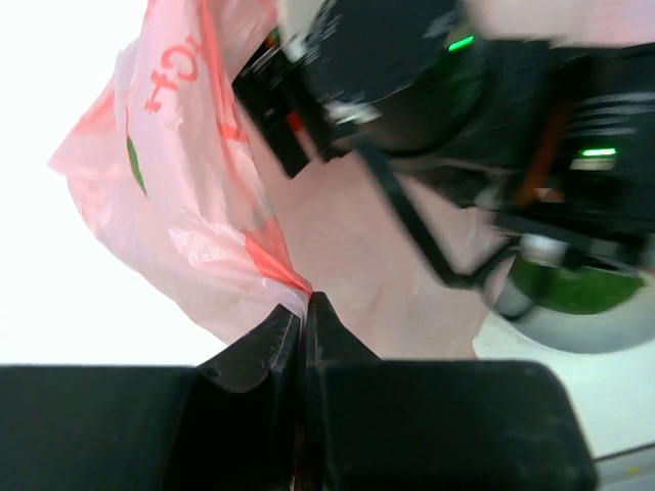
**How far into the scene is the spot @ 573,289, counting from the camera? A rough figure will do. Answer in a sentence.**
The depth is 34 centimeters.

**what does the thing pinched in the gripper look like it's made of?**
thin plastic

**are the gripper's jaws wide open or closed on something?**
closed on something

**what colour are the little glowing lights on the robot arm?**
green

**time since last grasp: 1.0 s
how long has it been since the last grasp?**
1.0 s

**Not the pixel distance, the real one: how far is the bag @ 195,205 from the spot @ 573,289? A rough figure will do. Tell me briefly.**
Close to 33 centimeters.

